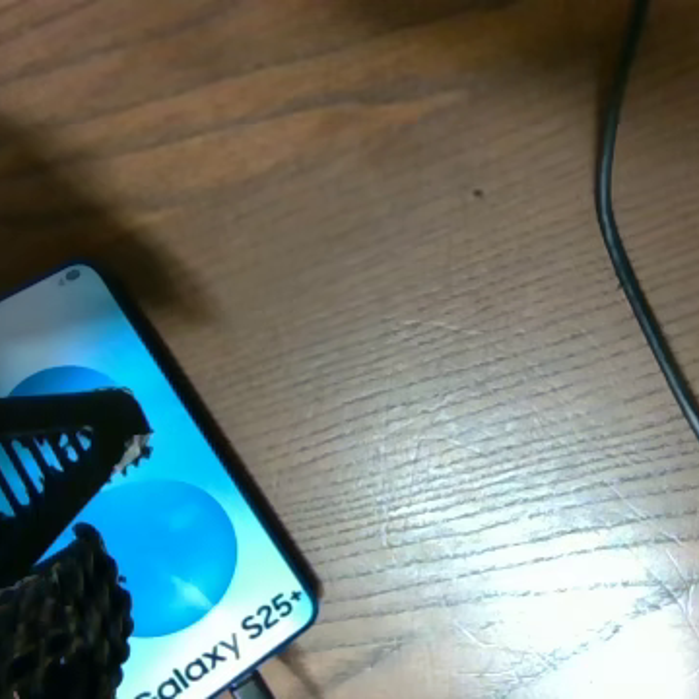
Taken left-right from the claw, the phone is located 12 centimeters left.
